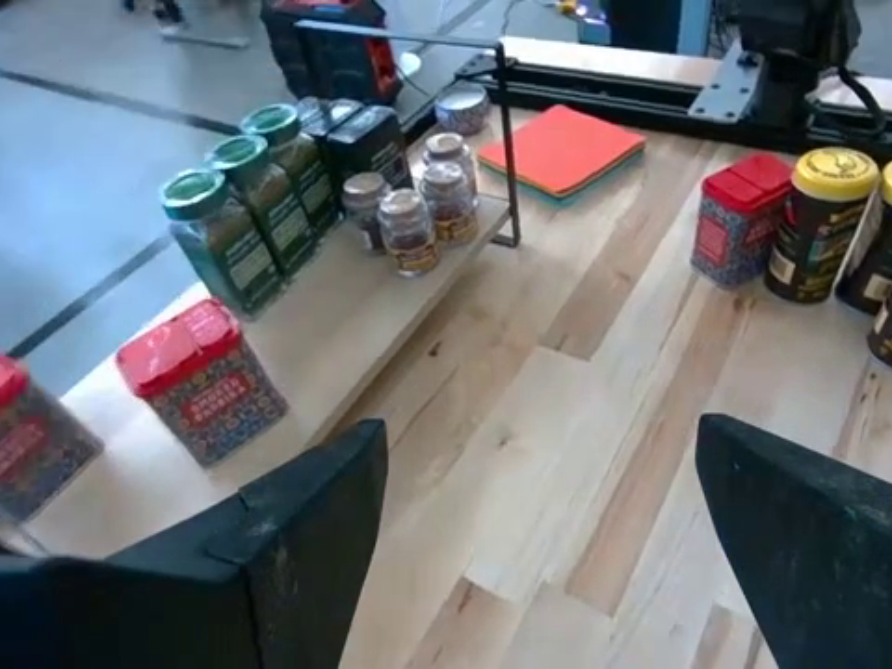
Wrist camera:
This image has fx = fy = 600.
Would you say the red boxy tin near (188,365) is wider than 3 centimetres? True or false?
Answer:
True
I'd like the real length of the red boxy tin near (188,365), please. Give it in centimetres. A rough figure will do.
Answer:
close to 9 centimetres
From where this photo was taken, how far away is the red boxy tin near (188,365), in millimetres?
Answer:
It's 328 millimetres away.
